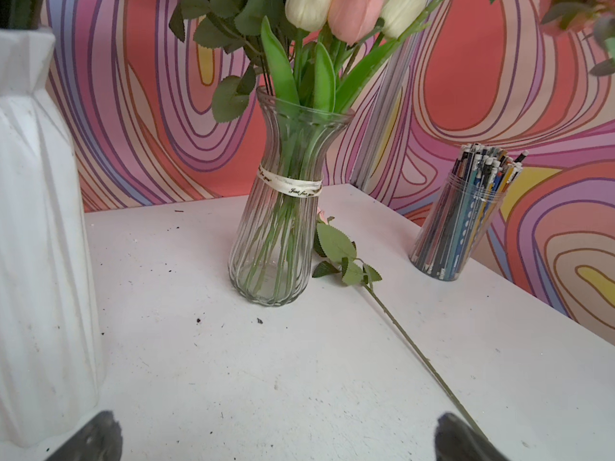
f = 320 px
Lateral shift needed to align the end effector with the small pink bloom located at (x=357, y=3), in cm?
Maybe 5.6 centimeters to the right.
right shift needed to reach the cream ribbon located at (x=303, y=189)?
Yep.
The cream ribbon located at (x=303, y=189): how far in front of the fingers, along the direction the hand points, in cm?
The cream ribbon located at (x=303, y=189): 25.1 centimeters.
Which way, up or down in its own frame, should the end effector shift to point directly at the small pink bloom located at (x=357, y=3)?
Go up.
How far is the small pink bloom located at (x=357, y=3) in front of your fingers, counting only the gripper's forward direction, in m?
Estimated 0.192 meters.
